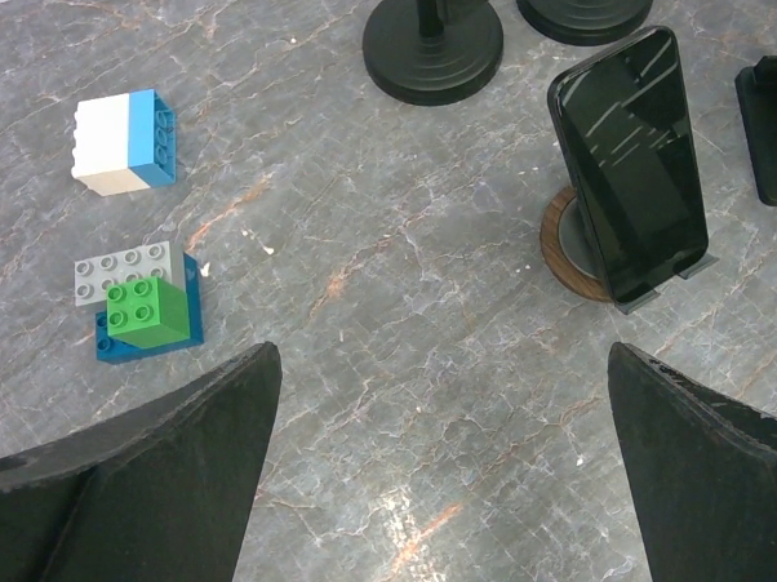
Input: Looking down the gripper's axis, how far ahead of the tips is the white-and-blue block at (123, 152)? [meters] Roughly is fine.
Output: ~0.25 meters
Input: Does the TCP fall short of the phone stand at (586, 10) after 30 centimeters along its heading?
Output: yes
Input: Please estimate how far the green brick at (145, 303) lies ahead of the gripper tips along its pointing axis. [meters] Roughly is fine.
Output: ~0.12 meters
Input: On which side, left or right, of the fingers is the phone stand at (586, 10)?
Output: right
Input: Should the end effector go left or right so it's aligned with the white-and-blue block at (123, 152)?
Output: left
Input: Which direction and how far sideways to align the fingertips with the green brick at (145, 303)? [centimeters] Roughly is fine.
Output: 18 centimeters left
